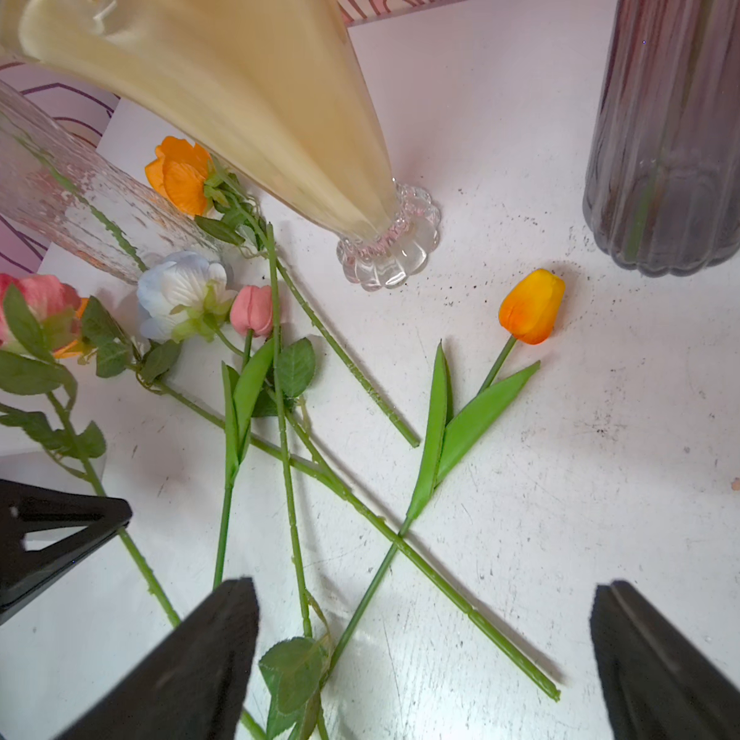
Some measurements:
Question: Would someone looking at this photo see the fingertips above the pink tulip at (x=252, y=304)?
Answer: No

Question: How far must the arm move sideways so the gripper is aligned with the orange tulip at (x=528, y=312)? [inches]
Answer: Right: 2.3 inches

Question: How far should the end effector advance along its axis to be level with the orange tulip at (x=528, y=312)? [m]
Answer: Around 0.186 metres

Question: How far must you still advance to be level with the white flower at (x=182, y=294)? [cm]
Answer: Around 27.7 centimetres

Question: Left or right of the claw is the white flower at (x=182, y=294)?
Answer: Left

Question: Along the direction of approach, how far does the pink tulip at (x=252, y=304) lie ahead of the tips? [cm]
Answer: Around 27.4 centimetres

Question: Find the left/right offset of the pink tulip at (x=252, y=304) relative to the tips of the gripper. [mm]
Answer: Left: 155 millimetres

